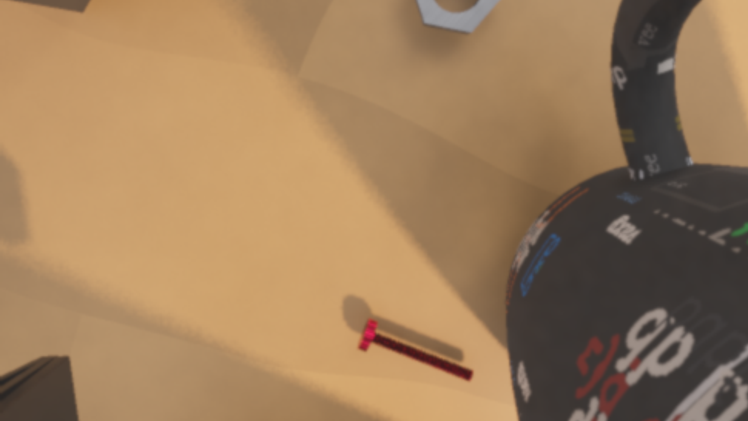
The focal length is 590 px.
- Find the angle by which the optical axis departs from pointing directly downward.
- roughly 14 deg
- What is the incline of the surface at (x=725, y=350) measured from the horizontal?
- roughly 89 deg
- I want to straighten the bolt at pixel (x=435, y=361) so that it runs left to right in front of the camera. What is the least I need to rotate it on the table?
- roughly 22 deg
